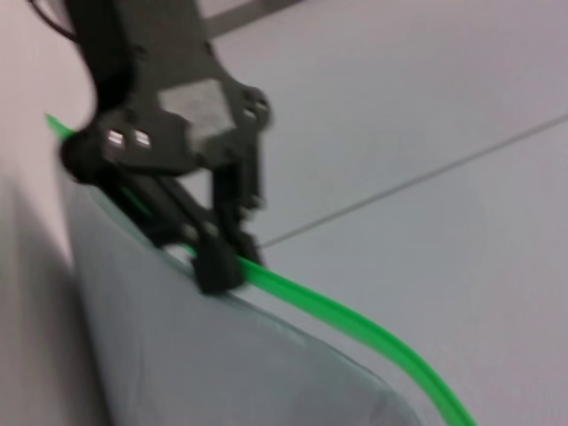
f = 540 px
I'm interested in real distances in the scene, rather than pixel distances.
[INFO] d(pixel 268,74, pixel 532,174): 14 inches
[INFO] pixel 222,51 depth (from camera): 31 inches
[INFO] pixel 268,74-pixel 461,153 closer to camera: pixel 461,153
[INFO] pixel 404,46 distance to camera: 27 inches
